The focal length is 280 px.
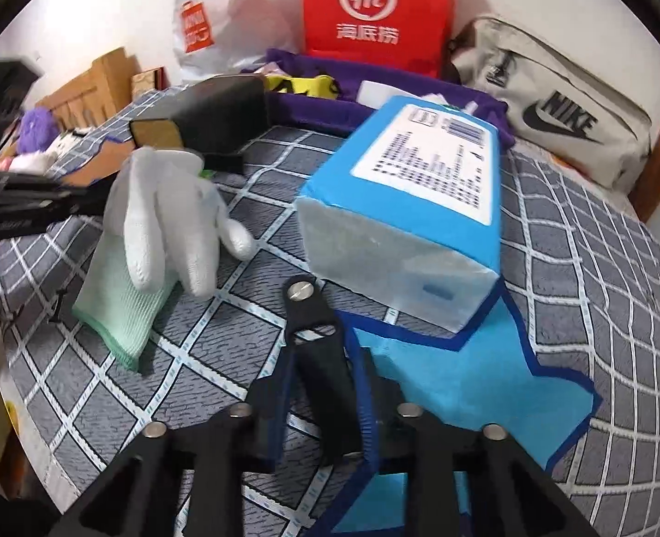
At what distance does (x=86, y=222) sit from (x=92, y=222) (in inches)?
0.44

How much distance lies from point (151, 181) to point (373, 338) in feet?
0.44

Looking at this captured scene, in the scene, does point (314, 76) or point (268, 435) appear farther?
point (314, 76)

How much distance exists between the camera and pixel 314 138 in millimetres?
252

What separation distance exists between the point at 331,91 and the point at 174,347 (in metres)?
0.30

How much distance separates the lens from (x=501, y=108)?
0.870 feet

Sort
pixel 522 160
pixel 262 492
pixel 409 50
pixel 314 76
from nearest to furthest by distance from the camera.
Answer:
pixel 262 492 < pixel 522 160 < pixel 409 50 < pixel 314 76

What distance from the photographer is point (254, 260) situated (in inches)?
6.26

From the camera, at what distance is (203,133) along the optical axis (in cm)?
19.6

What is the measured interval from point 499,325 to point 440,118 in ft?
0.45

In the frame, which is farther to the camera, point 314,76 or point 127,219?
point 314,76

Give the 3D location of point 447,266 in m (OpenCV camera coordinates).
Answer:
(0.046, -0.001, 0.104)

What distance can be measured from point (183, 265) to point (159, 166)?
56 millimetres

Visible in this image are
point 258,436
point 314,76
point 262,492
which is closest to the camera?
point 258,436

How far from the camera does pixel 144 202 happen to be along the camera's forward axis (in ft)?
0.36

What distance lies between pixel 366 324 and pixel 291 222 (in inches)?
3.28

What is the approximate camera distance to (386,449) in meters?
0.06

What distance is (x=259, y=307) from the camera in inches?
5.52

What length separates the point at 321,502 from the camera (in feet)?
0.28

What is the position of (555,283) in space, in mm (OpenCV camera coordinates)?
(155, 7, 150)

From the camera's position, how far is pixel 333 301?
0.476 ft

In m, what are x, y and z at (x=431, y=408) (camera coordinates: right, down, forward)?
(0.045, 0.061, 0.110)

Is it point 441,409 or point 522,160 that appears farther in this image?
point 522,160
